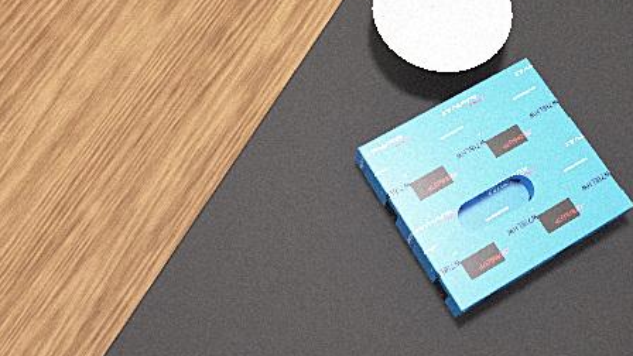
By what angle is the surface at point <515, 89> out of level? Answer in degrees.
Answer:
0°
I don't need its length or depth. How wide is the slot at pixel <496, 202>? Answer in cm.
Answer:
2.0 cm
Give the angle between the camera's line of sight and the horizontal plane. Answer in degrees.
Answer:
70°
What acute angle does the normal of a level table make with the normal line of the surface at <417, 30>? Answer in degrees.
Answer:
0°
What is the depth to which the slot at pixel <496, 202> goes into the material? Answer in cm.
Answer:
1.3 cm
